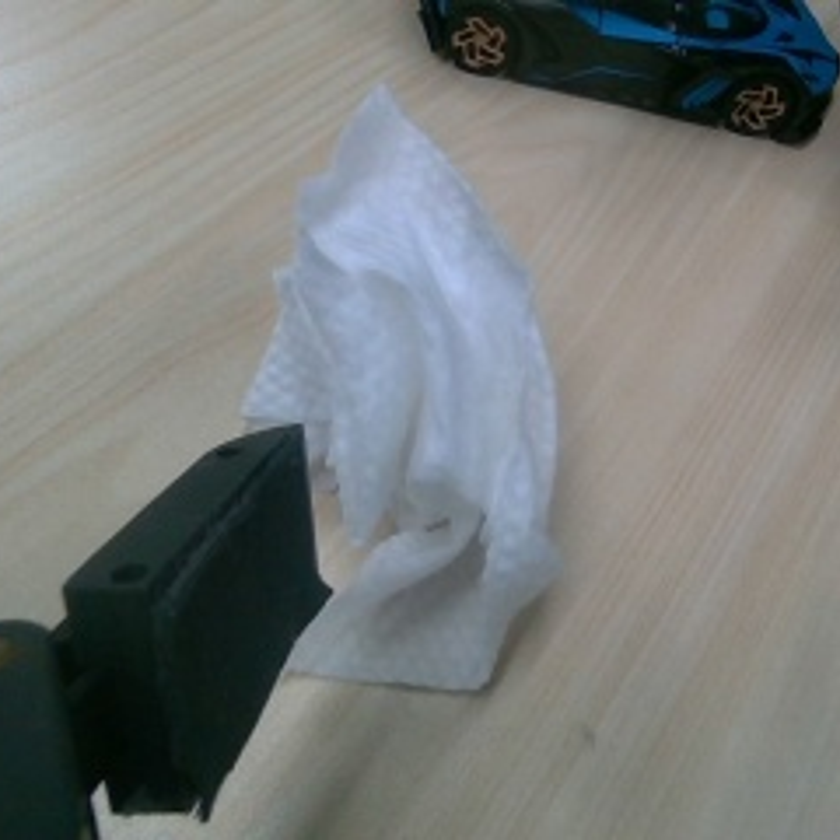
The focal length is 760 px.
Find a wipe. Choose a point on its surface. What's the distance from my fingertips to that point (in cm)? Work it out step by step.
Where the fingertips would meet: pixel (586, 470), depth: about 11.4 cm
Wipe: pixel (404, 369), depth: about 12.5 cm
Forward = object depth - fingertip depth = 12.5 - 11.4 = 1.1 cm
Right of the fingertips: about -2.9 cm
Down from the fingertips: about -1.6 cm
Straight-line distance = sqrt(forward^2 + right^2 + down^2) = sqrt(1.1^2 + (-2.9)^2 + (-1.6)^2) = 3.5 cm
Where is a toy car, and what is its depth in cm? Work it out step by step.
Location: (719, 61)
Edges: (467, 71), (838, 71)
Size in the image = 838 - 467 = 371 px
Actual size: about 12.1 cm
Depth = focal length * actual size / size in the image = 760 * 12.1 / 371 = 24.8 cm
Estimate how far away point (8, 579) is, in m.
0.138
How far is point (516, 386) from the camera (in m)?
0.135
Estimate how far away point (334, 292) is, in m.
0.122
